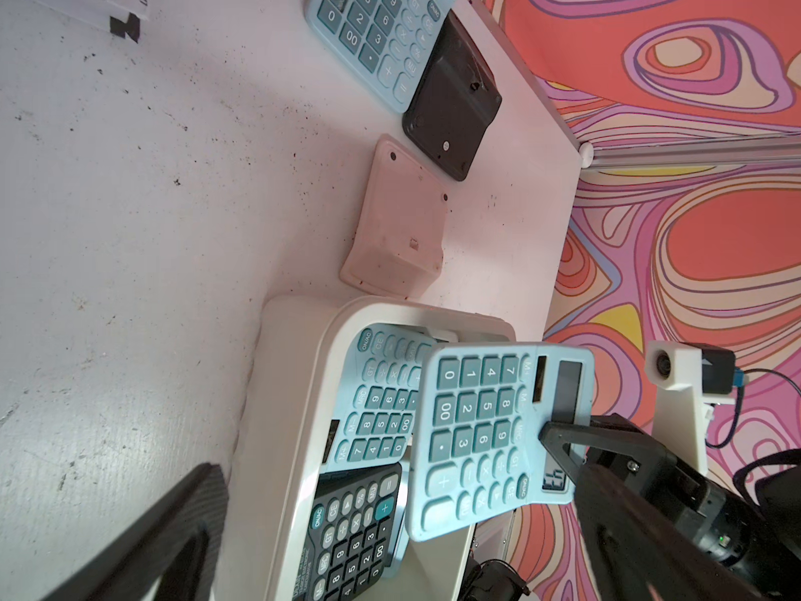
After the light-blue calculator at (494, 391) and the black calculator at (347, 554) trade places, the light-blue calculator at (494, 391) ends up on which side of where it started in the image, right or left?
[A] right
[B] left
B
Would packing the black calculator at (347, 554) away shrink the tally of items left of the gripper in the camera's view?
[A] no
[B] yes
B
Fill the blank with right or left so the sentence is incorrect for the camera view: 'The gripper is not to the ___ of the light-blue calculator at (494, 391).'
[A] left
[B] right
A
